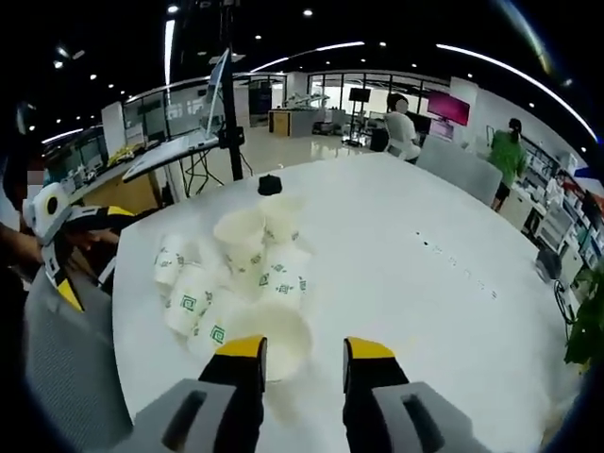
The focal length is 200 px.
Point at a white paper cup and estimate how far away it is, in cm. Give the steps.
Position in the image: (284, 278)
Opposite edges: (263, 269), (307, 278)
Span in the image = √((307 − 263)² + (278 − 269)²) = 45 px
True span ≈ 5.3 cm
Distance from the camera = focal length × true span / span in the image = 200 × 5.3 / 45 = 23.6 cm
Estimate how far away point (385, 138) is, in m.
3.154
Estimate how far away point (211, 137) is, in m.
0.412
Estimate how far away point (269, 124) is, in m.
4.352
